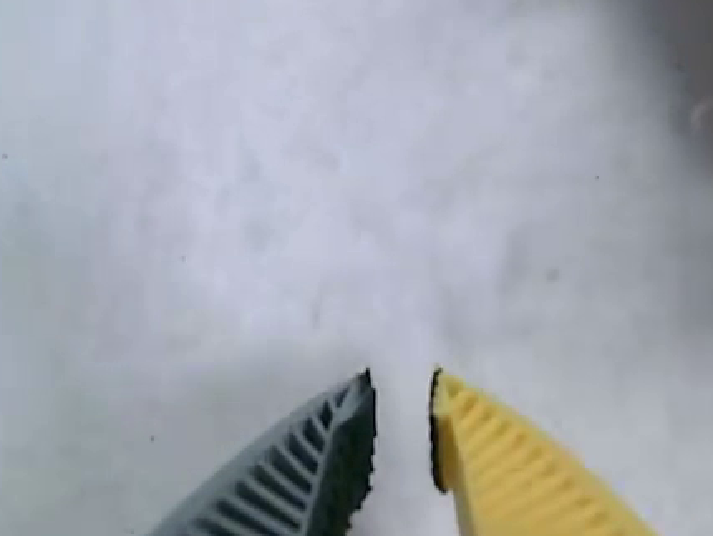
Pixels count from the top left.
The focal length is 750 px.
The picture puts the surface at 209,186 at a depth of 189 millimetres.
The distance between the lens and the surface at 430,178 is 179 millimetres.
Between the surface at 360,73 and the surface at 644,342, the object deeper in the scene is the surface at 360,73.
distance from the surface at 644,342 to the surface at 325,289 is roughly 73 millimetres
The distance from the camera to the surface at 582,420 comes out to 156 millimetres.
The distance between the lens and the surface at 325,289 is 177 millimetres.
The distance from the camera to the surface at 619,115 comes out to 176 millimetres.
